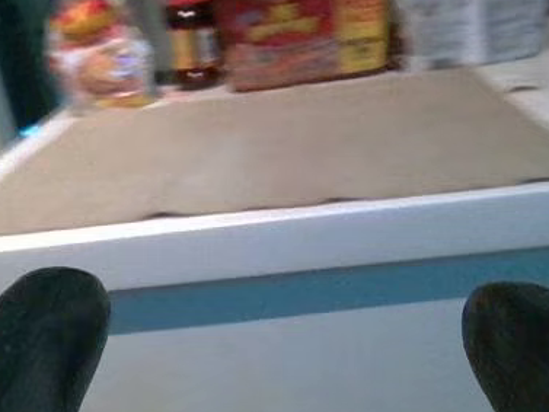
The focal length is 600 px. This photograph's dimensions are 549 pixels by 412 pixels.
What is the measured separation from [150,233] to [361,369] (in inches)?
6.79

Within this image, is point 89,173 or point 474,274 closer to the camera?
point 474,274

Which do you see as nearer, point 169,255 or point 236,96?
point 169,255

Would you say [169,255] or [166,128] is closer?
[169,255]

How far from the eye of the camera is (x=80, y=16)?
643mm

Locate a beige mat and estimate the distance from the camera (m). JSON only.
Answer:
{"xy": [251, 156], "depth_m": 0.459}

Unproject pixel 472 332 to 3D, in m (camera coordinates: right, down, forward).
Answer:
(0.034, 0.022, 0.103)

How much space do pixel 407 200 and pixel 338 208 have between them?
0.040 meters

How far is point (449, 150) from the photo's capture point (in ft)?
1.372

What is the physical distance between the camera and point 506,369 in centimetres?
9.2

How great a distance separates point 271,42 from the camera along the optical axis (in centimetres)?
65.8

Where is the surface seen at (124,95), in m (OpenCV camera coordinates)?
(-0.169, -0.124, 0.664)

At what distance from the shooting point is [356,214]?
13.40 inches

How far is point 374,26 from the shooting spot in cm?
65.8

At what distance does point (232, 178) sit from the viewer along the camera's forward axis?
418 millimetres

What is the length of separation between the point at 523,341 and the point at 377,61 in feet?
2.020

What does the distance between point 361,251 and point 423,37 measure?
1.251 ft

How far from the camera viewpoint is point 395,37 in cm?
66.8
